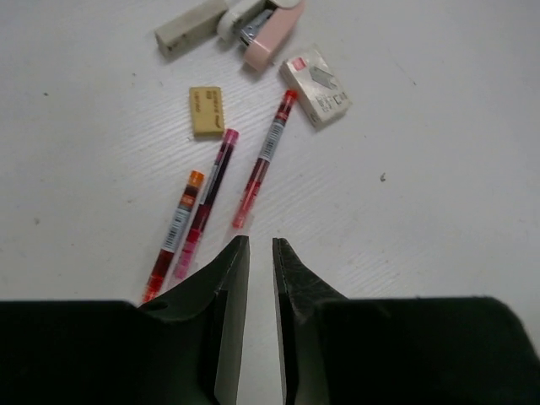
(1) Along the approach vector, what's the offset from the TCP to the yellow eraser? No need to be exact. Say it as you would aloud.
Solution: One hundred twenty-one millimetres.
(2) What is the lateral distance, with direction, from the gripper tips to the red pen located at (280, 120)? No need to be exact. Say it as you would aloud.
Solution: Right by twelve millimetres.
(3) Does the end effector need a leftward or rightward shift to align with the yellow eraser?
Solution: Left.
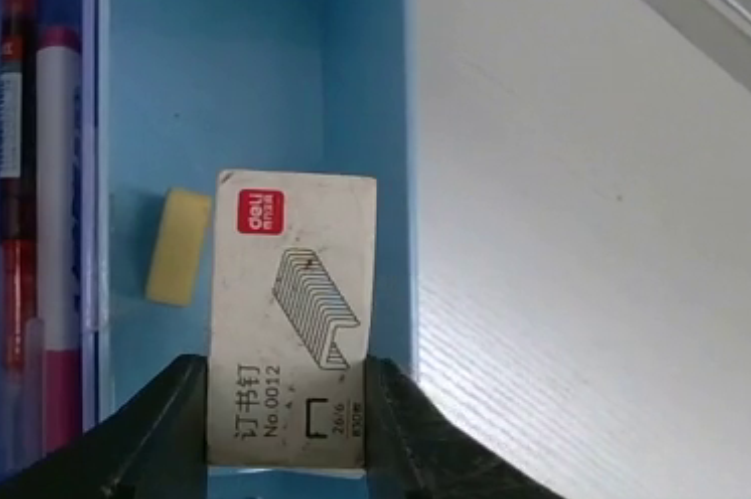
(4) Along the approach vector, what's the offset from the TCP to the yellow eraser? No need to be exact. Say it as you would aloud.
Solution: Seventy-two millimetres.
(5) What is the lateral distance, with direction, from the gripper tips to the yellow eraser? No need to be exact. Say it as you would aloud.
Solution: Left by thirty-one millimetres.
